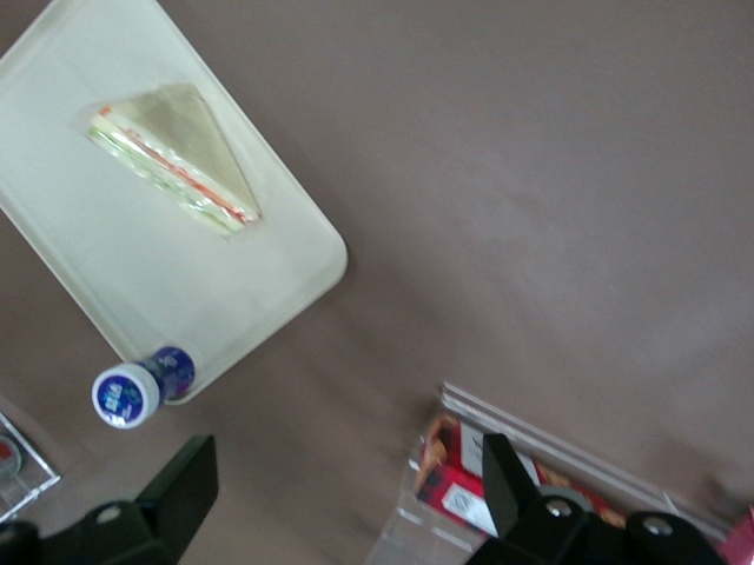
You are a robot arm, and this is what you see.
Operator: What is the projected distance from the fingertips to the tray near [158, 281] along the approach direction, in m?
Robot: Approximately 0.32 m
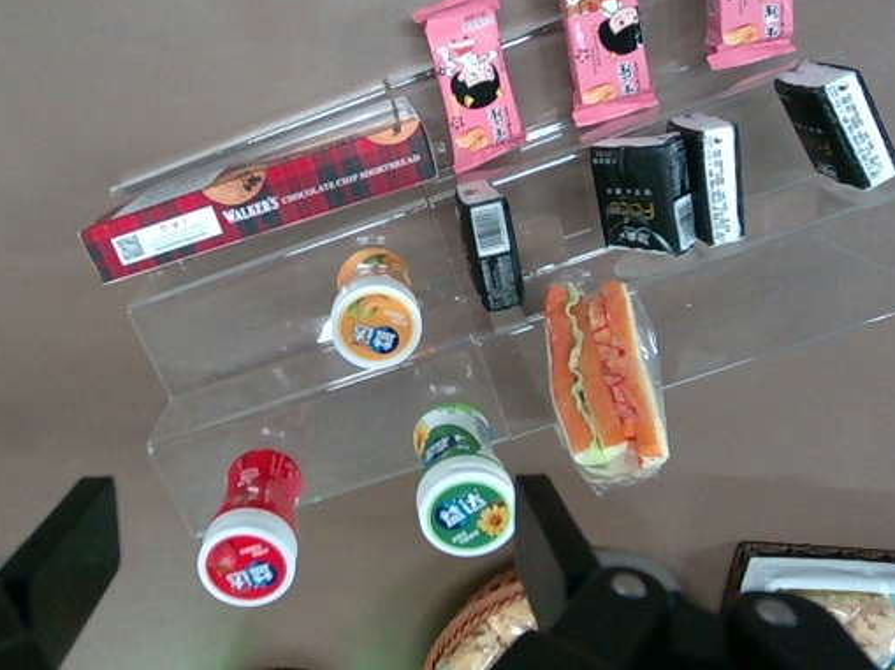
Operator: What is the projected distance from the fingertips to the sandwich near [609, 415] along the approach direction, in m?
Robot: Approximately 0.18 m
